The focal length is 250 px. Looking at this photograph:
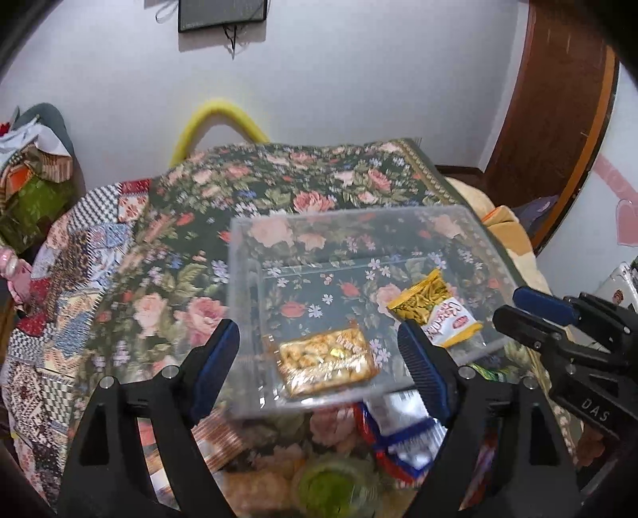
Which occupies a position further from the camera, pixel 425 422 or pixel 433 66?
pixel 433 66

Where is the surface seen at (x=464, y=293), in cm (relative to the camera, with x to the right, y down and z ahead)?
(17.5, 4.4, 25.9)

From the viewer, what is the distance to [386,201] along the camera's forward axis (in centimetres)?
38.5

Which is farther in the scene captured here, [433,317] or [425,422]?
[433,317]

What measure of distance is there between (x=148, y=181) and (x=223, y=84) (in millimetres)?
686

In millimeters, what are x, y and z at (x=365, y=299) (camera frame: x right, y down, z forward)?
(47, 43, 248)

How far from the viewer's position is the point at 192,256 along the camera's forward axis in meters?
0.257

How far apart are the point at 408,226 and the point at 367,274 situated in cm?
7.1

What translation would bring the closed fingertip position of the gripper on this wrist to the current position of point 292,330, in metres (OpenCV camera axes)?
(-0.026, 0.033, 0.091)

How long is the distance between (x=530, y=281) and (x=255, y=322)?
0.387 meters

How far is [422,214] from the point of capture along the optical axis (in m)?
0.240

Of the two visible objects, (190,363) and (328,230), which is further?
(328,230)

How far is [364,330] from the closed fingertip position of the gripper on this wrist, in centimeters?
11.0

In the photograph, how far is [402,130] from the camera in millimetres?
1394

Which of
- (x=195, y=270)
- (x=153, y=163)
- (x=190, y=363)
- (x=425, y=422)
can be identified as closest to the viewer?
(x=190, y=363)

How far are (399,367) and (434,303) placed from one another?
71 mm

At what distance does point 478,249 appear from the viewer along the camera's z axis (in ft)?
0.751

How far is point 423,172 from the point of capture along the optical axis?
18.09 inches

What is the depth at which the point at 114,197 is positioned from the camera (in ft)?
1.718

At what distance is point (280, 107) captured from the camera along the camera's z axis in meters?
1.086

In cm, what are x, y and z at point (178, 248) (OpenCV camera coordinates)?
(-17.5, -1.1, 26.7)

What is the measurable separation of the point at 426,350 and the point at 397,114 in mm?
1581

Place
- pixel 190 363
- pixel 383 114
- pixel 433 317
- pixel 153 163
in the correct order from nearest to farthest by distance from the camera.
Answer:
pixel 190 363 → pixel 433 317 → pixel 153 163 → pixel 383 114

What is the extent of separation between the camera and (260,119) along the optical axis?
1102mm

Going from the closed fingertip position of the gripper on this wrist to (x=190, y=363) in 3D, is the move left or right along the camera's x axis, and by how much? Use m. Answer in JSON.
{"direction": "left", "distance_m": 0.045}

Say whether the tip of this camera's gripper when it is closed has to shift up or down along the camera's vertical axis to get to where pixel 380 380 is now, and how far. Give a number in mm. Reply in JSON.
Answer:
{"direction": "down", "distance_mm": 72}

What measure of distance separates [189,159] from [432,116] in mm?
1555
